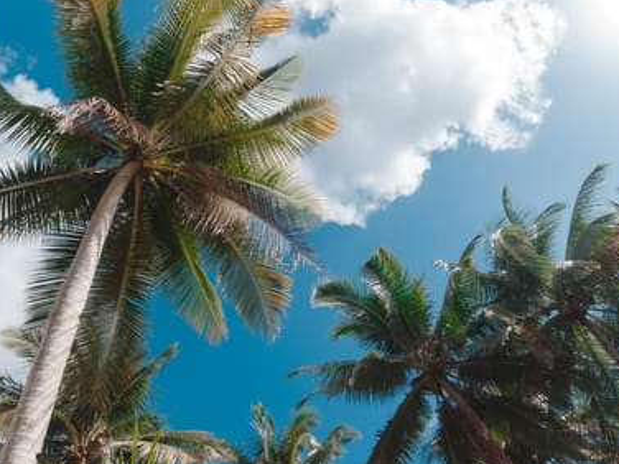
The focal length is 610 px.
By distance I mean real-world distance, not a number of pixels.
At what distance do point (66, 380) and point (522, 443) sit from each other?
13529 millimetres

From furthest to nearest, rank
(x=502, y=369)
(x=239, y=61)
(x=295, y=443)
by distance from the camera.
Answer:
(x=295, y=443) > (x=502, y=369) > (x=239, y=61)

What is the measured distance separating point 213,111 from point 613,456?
15.0m

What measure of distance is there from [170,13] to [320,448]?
16.9 m

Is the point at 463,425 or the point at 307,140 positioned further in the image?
the point at 463,425

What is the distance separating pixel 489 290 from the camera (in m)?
18.6

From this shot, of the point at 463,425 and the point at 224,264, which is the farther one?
the point at 463,425

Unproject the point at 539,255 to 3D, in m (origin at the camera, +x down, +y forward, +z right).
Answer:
(0.64, 16.90, 6.21)

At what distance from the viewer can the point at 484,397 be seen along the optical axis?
18.0 metres

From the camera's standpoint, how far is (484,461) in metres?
16.4

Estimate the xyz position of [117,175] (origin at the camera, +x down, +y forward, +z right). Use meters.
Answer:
(-0.84, 8.94, -2.85)

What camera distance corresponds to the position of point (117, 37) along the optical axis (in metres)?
9.62

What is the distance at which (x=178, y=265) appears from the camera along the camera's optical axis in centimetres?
1093

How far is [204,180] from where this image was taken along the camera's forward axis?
9576 millimetres

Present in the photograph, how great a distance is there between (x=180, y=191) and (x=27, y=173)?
2381mm

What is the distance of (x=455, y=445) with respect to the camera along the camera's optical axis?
17572 millimetres

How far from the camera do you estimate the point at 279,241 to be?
9.65 meters

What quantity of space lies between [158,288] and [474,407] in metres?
11.2

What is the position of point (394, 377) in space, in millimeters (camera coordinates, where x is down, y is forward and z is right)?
(4112, 17511, 2377)

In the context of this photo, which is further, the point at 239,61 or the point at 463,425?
the point at 463,425

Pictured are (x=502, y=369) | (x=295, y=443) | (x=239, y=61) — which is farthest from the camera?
(x=295, y=443)

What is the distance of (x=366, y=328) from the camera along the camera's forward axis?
18285 millimetres

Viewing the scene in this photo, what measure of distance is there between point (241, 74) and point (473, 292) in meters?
10.6
